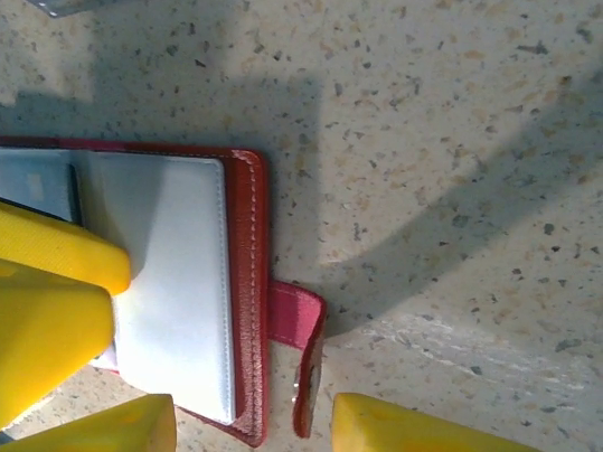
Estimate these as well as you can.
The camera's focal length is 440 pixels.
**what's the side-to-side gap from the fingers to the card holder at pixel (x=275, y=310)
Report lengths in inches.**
0.3 in right

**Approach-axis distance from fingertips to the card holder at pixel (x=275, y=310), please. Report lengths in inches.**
~2.0 in

